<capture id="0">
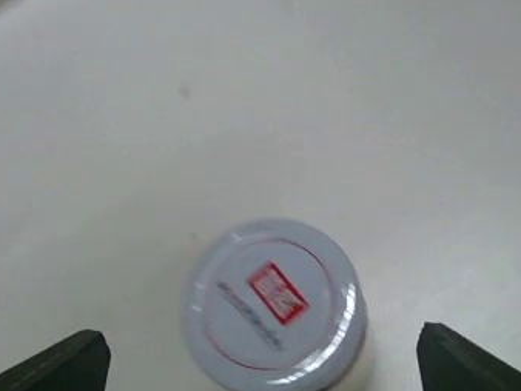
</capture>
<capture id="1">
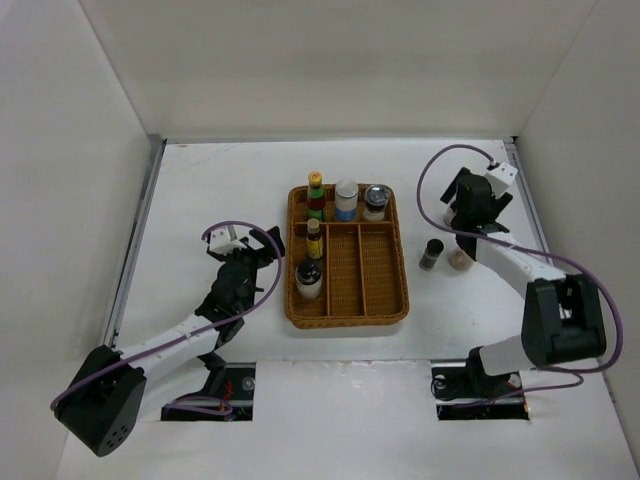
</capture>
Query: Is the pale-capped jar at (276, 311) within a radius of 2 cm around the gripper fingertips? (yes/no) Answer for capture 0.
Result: no
